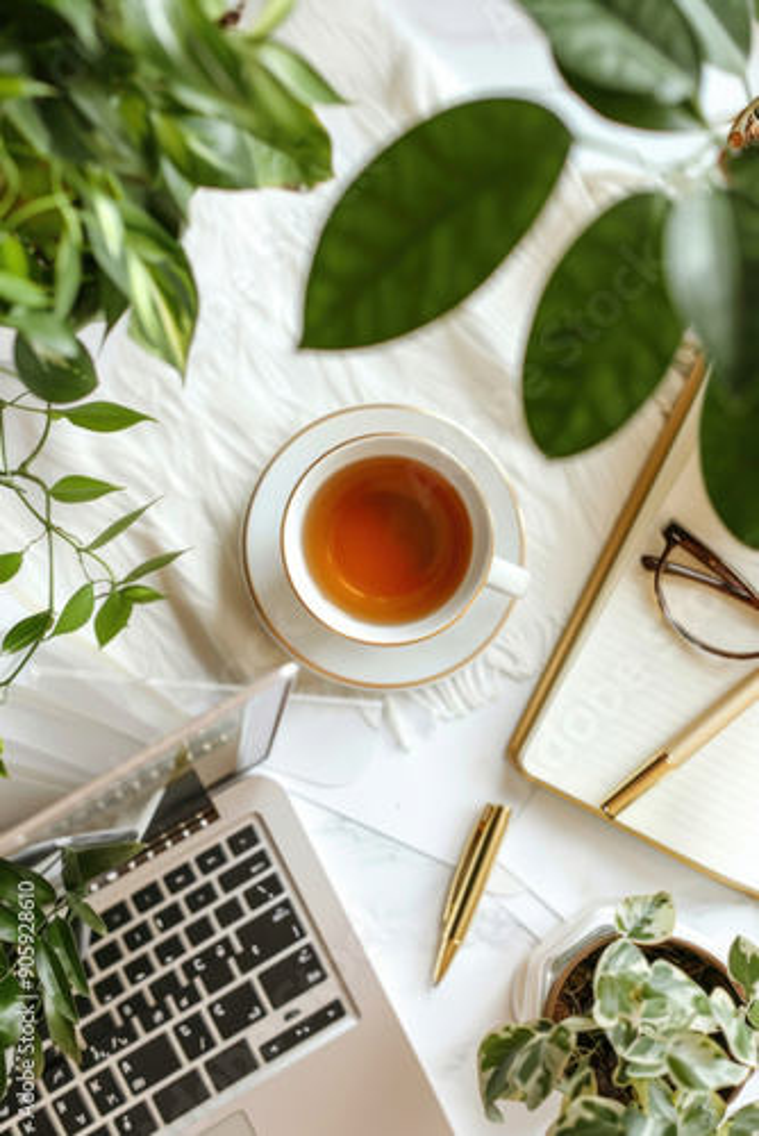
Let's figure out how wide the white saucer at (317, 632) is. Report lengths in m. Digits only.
0.151
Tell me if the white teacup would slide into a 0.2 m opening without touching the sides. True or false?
True
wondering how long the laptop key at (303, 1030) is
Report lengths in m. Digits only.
0.049
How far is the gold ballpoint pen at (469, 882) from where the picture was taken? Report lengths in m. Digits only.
0.874
